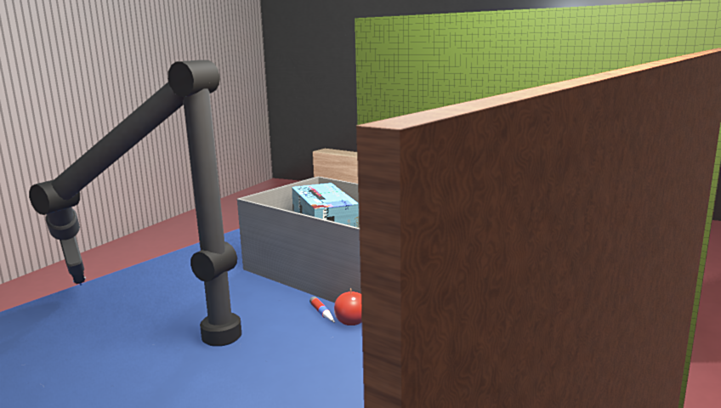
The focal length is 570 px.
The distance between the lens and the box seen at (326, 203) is 4.0 ft.
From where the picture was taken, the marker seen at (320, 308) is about 3.6 ft away.
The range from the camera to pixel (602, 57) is 4.8 ft.
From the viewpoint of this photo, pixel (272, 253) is 4.1 ft away.
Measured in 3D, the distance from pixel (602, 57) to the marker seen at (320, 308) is 3.2 ft.
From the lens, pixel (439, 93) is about 5.8 ft away.
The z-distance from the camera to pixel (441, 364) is 0.9 ft.
